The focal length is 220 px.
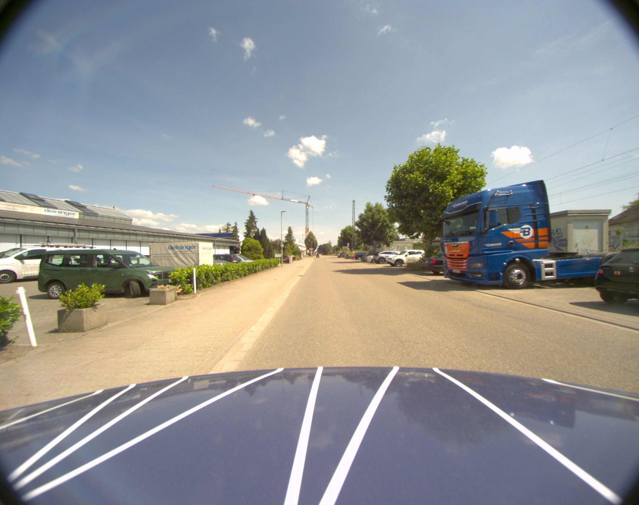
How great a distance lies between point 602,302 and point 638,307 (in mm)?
975

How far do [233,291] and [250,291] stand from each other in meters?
0.71

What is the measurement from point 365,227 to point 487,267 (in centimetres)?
2373

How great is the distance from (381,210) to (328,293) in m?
25.6

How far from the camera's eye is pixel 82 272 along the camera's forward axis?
7849mm

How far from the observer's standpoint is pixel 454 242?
9061 mm

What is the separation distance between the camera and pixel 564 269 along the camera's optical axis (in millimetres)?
7991

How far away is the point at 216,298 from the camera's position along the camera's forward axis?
8.29 meters

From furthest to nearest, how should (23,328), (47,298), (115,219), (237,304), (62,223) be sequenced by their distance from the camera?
(115,219)
(62,223)
(47,298)
(237,304)
(23,328)

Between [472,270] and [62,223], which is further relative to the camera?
[62,223]

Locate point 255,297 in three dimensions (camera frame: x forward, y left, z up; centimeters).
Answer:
(835, 242, -158)

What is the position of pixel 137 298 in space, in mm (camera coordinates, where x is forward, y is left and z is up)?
(7781, 6352, -1503)

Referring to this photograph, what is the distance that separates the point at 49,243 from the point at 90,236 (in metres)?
2.02

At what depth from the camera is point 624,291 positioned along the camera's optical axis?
5107 millimetres

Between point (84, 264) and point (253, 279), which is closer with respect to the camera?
point (84, 264)

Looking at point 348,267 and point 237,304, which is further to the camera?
point 348,267

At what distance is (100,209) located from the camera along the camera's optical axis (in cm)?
2552

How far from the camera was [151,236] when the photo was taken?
20669mm

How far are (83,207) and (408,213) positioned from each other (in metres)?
31.9

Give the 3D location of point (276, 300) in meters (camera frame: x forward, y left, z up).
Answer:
(7.81, 1.53, -1.58)

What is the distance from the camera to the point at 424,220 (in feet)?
47.8

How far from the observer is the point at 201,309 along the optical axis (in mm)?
6694

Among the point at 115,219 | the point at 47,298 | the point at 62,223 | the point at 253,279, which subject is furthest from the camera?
the point at 115,219
